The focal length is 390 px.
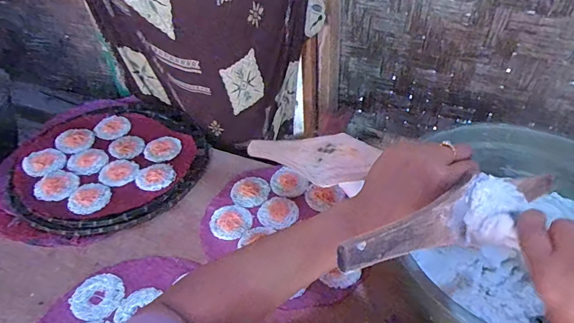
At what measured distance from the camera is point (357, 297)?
0.650m

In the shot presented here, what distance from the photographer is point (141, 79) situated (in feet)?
3.327

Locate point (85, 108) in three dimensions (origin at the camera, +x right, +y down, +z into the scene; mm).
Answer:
(-515, -136, 1019)

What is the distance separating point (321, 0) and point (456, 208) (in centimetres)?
50.0

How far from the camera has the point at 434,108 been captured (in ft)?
2.816

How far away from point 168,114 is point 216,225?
378 mm

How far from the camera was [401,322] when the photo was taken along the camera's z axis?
0.596 meters

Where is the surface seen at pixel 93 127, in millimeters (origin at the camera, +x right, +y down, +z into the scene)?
(-475, -85, 979)

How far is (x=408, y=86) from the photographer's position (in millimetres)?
853

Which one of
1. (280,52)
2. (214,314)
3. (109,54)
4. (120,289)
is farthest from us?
(109,54)

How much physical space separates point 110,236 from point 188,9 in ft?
1.532

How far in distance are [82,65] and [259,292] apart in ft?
4.022

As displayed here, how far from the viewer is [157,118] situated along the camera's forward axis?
3.274 feet

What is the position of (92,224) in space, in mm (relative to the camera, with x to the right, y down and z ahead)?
(-362, 118, 743)

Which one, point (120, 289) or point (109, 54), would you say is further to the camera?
point (109, 54)

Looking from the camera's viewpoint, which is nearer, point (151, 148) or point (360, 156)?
point (360, 156)

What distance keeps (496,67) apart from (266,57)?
1.446 ft

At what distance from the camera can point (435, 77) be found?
0.810 meters

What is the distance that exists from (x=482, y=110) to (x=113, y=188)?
30.81 inches

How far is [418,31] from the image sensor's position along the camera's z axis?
0.768 m

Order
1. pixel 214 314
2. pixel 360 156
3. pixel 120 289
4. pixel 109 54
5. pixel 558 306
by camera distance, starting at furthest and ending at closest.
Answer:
pixel 109 54 → pixel 120 289 → pixel 360 156 → pixel 214 314 → pixel 558 306

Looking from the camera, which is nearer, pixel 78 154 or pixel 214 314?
pixel 214 314

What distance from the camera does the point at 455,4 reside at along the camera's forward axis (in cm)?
70.2
